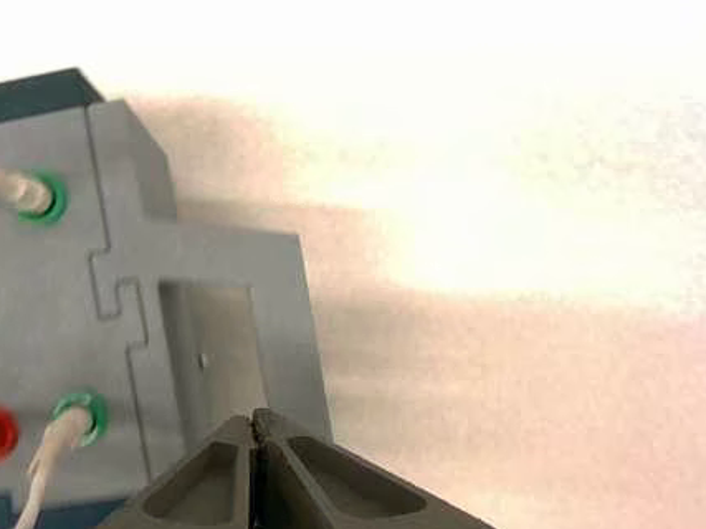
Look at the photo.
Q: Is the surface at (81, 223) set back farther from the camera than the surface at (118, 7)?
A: No.
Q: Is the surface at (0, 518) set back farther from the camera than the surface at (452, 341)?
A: No.
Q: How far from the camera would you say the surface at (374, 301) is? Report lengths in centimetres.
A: 27 cm.
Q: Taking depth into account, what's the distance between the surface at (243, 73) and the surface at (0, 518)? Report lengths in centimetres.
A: 18 cm.
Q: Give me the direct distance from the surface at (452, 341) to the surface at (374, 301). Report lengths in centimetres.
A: 3 cm.
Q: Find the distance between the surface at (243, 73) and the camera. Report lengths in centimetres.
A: 26 cm.
